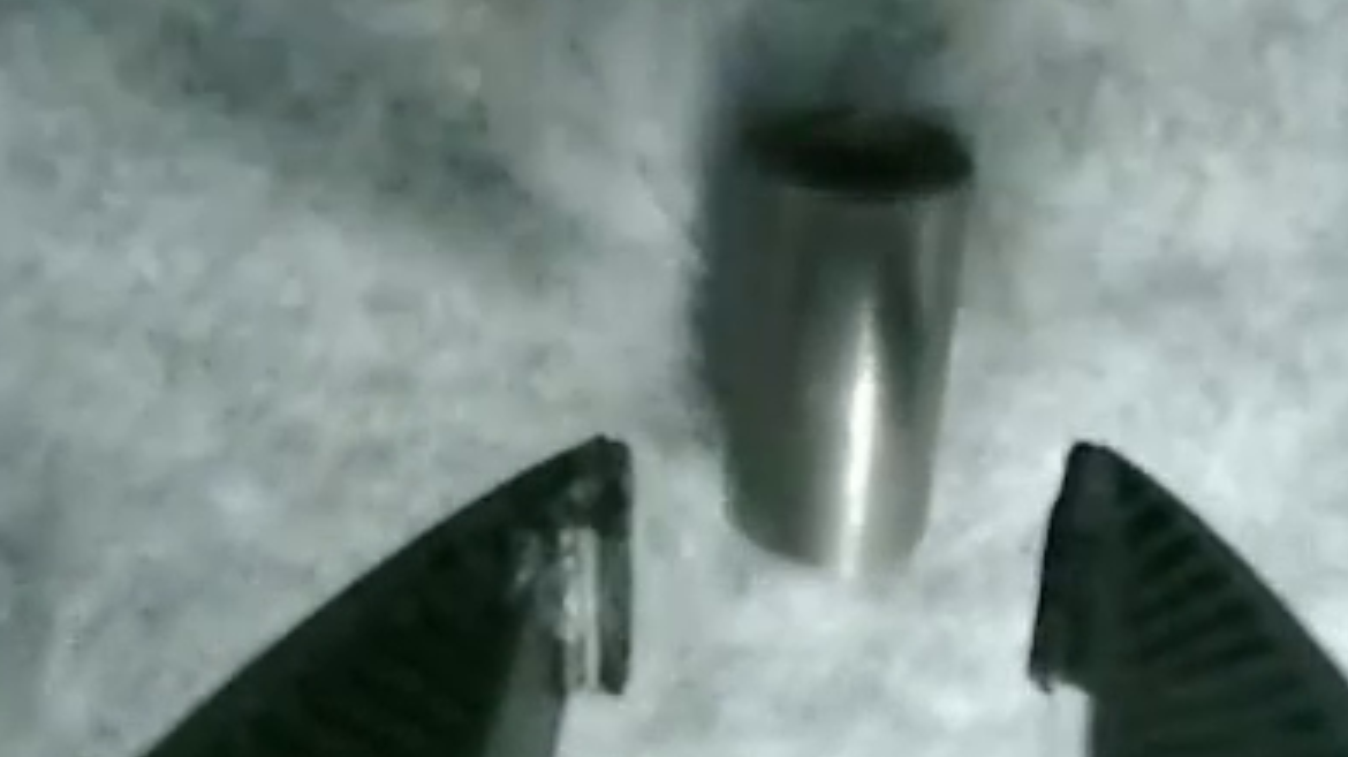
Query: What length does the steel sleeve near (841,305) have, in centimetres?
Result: About 3.8 centimetres.
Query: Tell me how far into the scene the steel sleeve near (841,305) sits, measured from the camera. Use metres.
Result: About 0.121 metres.
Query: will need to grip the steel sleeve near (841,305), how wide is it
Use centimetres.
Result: About 2.1 centimetres.
